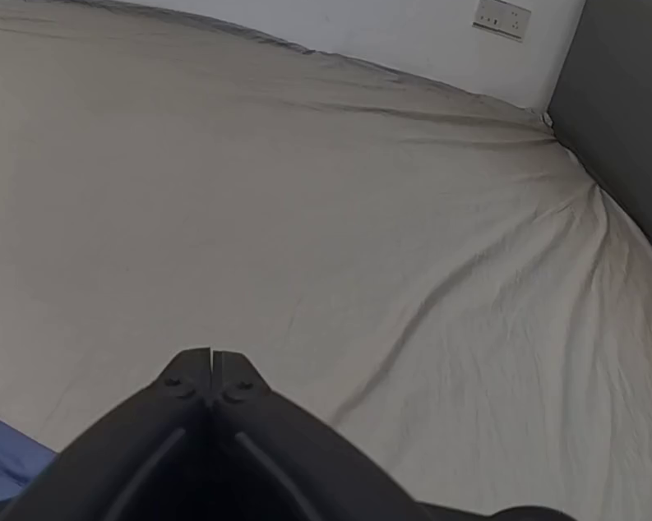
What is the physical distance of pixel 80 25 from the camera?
3.266ft

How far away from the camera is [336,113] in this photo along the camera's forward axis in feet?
3.138

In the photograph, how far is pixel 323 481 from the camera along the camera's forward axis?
7.4 centimetres

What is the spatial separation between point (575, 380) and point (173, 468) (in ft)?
2.030

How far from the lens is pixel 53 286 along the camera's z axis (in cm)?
43.3

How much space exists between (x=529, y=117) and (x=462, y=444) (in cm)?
122.6

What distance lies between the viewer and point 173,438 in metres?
0.082

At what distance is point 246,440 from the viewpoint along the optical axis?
84mm

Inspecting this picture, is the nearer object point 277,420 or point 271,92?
point 277,420

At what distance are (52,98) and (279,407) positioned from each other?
0.823m

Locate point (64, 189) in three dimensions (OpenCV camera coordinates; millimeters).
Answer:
(-340, -85, 541)

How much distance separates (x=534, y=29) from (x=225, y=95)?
103.1cm

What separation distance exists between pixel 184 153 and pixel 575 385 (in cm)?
65.0

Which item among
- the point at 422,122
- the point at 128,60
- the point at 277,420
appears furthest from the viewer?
the point at 422,122

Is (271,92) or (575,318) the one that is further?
(271,92)

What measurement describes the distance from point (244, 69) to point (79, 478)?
1077 millimetres

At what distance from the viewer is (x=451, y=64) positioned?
1.353 metres

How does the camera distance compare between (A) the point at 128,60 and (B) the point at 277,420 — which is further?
(A) the point at 128,60

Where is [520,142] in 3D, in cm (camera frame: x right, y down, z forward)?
(52.0, -28.0, 115.7)

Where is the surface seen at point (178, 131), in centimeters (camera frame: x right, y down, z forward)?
(-24.2, -21.2, 72.8)

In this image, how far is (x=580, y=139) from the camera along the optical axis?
3.998 feet

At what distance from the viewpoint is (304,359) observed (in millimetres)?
478

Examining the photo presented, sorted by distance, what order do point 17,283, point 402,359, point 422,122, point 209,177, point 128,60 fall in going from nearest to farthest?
point 17,283 → point 402,359 → point 209,177 → point 128,60 → point 422,122
